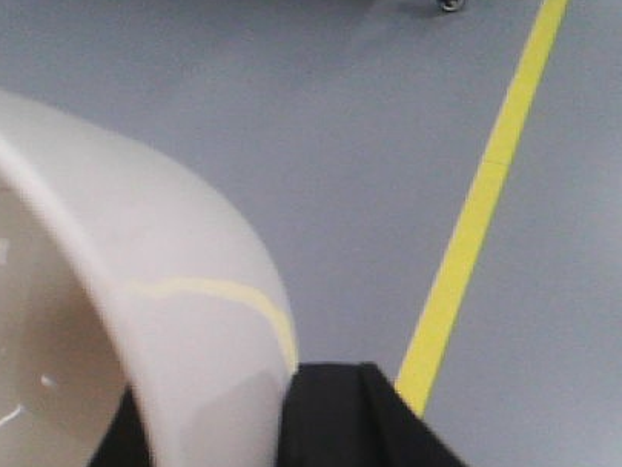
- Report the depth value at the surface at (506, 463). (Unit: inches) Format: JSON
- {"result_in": 46.8}
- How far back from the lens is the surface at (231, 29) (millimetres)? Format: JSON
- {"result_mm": 1943}
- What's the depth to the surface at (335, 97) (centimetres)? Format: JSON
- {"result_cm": 177.5}
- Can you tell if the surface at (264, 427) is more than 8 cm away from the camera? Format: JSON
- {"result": true}
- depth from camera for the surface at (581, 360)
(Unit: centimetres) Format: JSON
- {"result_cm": 130.2}
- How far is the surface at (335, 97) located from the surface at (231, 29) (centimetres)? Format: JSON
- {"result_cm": 37.7}
